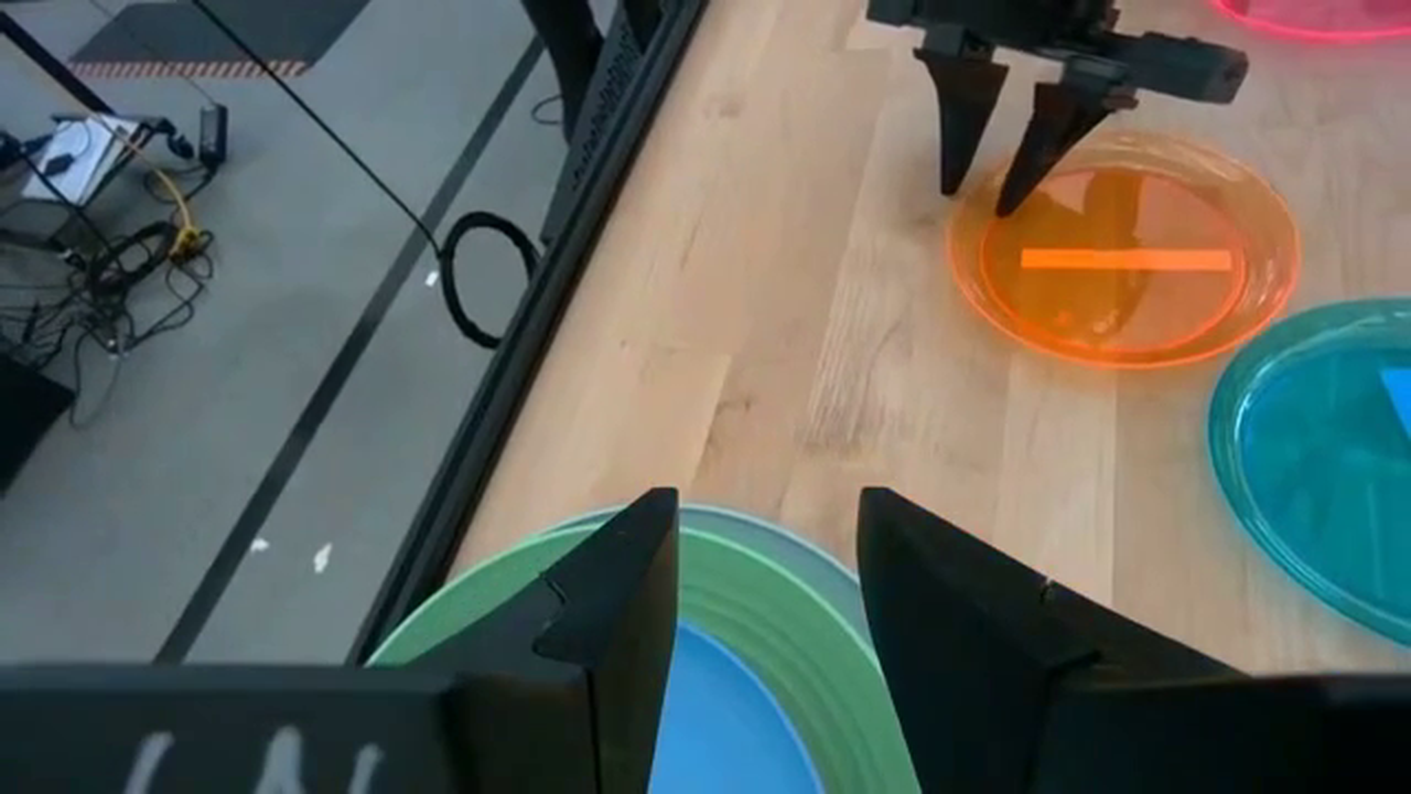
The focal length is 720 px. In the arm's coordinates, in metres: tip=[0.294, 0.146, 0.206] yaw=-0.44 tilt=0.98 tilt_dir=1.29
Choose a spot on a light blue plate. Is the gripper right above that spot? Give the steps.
Light blue plate: at (733, 750)
Spot straight below the gripper: (864, 739)
Offset right in the picture ≈ -0.046 m
Offset up in the picture ≈ -0.003 m
Picture right, in the arm's axes = (cos(yaw), sin(yaw)) = (cos(-0.44), sin(-0.44)) = (0.905, -0.426)
Picture up, in the arm's axes = (-sin(yaw), cos(yaw)) = (0.426, 0.905)
Move = offset right * picture right + offset up * picture up = -0.046 * (0.905, -0.426) + (-0.003) * (0.426, 0.905) = (-0.043, 0.017) m
Goal = tip + move = (0.294, 0.146) + (-0.043, 0.017) = (0.251, 0.163) m
Distance to move = sqrt((-0.043)^2 + 0.017^2) = 0.046 m
Lined up (within 0.02 m)? 0.046 >= 0.02, so no
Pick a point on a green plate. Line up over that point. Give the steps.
Green plate: at (746, 603)
Spot straight below the gripper: (864, 739)
Offset right in the picture ≈ -0.040 m
Offset up in the picture ≈ 0.052 m
Picture right, in the arm's axes = (cos(yaw), sin(yaw)) = (cos(-0.44), sin(-0.44)) = (0.905, -0.426)
Picture up, in the arm's axes = (-sin(yaw), cos(yaw)) = (0.426, 0.905)
Move = offset right * picture right + offset up * picture up = -0.040 * (0.905, -0.426) + 0.052 * (0.426, 0.905) = (-0.014, 0.064) m
Goal = tip + move = (0.294, 0.146) + (-0.014, 0.064) = (0.280, 0.210) m
Distance to move = sqrt((-0.014)^2 + 0.064^2) = 0.066 m
Lined up before moving (within 0.02 m)? 0.066 >= 0.02, so no
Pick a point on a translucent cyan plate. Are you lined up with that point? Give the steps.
Translucent cyan plate: at (1310, 406)
Spot straight below the gripper: (864, 739)
Offset right in the picture ≈ 0.204 m
Offset up in the picture ≈ 0.126 m
Picture right, in the arm's axes = (cos(yaw), sin(yaw)) = (cos(-0.44), sin(-0.44)) = (0.905, -0.426)
Picture up, in the arm's axes = (-sin(yaw), cos(yaw)) = (0.426, 0.905)
Move = offset right * picture right + offset up * picture up = 0.204 * (0.905, -0.426) + 0.126 * (0.426, 0.905) = (0.238, 0.027) m
Goal = tip + move = (0.294, 0.146) + (0.238, 0.027) = (0.532, 0.173) m
Distance to move = sqrt(0.238^2 + 0.027^2) = 0.240 m
Lined up (within 0.02 m)? 0.240 >= 0.02, so no
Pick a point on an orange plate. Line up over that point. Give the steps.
Orange plate: at (1134, 274)
Spot straight below the gripper: (864, 739)
Offset right in the picture ≈ 0.160 m
Offset up in the picture ≈ 0.211 m
Picture right, in the arm's axes = (cos(yaw), sin(yaw)) = (cos(-0.44), sin(-0.44)) = (0.905, -0.426)
Picture up, in the arm's axes = (-sin(yaw), cos(yaw)) = (0.426, 0.905)
Move = offset right * picture right + offset up * picture up = 0.160 * (0.905, -0.426) + 0.211 * (0.426, 0.905) = (0.235, 0.123) m
Goal = tip + move = (0.294, 0.146) + (0.235, 0.123) = (0.529, 0.269) m
Distance to move = sqrt(0.235^2 + 0.123^2) = 0.265 m
Lined up before moving (within 0.02 m)? 0.265 >= 0.02, so no
